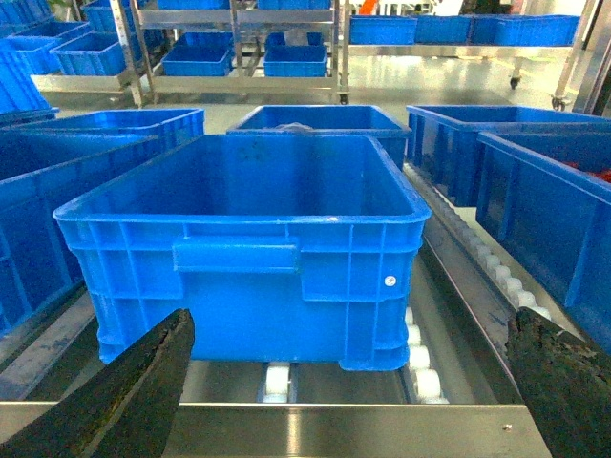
Tell me the distance from the viewpoint to the surface at (327, 289). -> 0.338 meters
What is the distance between the camera and the surface at (544, 203)? -> 0.520 meters
Is the surface at (71, 203) in front of the surface at (454, 129), as seen from the camera? Yes or no? -> Yes
How far is it from the surface at (544, 203) over to the surface at (327, 289)? -> 0.366 meters
what is distance between the surface at (47, 280) and the surface at (71, 203) -> 0.187 meters
How far off is the surface at (479, 364) from the surface at (544, 169)? -> 0.274 meters
Give the depth of the surface at (47, 280) relative to the camera. -> 0.475 meters
Depth estimate for the surface at (479, 364), please. -> 0.415 meters
